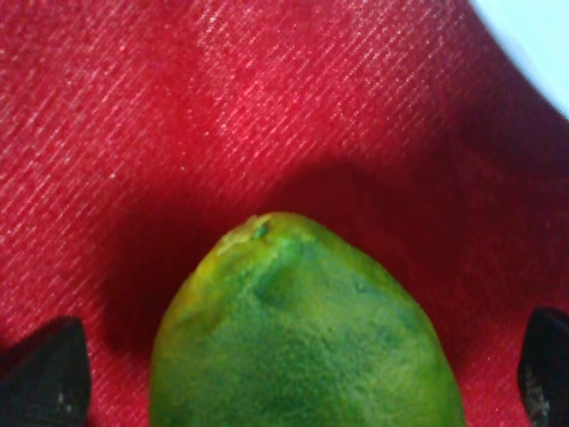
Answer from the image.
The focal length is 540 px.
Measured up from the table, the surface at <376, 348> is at 2.0 inches.
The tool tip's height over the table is 0.7 inches.
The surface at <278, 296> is 1.8 inches above the table.
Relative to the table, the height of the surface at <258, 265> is 1.7 inches.
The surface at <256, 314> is 1.9 inches above the table.
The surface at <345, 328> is 2.0 inches above the table.
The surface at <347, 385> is 2.1 inches above the table.
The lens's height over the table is 5.0 inches.
